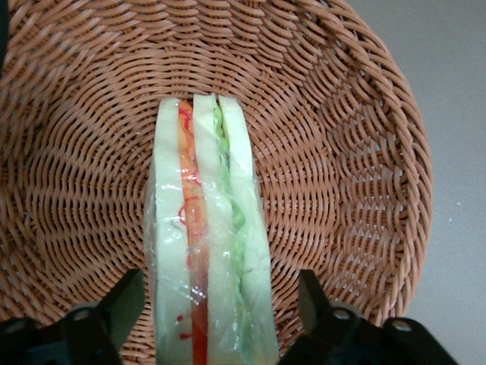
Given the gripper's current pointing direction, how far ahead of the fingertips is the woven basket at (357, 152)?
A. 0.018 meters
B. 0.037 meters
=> B
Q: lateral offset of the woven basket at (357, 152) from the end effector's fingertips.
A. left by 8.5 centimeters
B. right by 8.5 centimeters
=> B
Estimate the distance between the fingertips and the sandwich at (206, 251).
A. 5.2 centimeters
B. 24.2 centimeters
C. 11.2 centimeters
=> A
